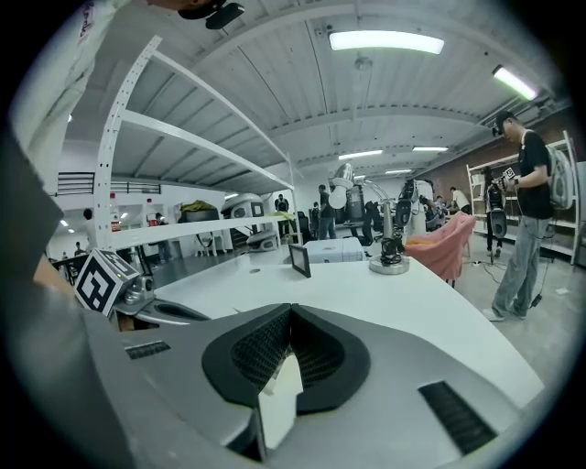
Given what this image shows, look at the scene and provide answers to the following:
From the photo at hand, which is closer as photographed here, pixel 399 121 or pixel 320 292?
pixel 320 292

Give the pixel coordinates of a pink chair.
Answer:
[439,250]

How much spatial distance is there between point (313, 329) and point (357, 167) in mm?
5574

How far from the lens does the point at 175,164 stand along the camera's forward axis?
2.110ft

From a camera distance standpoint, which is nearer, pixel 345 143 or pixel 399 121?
pixel 399 121

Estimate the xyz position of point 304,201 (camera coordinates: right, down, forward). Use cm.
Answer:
(34.1, -112.0, 464.3)

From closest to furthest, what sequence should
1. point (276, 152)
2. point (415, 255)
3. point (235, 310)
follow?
point (235, 310) < point (415, 255) < point (276, 152)

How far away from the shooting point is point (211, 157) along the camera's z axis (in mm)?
707

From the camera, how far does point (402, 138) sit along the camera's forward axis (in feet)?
9.285

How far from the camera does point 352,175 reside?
1.111 ft

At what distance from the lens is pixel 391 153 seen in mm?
3435

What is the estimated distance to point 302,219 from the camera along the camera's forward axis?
346.5cm

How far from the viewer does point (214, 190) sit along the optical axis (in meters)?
1.322

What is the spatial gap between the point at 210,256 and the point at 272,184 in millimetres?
3015

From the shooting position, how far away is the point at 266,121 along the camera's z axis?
2.146 meters

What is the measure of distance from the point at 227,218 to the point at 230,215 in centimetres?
5.8

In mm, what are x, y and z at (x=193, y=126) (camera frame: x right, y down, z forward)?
(-793, -842, 778)

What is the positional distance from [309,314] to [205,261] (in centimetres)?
355.1

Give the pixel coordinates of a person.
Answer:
(521, 221)
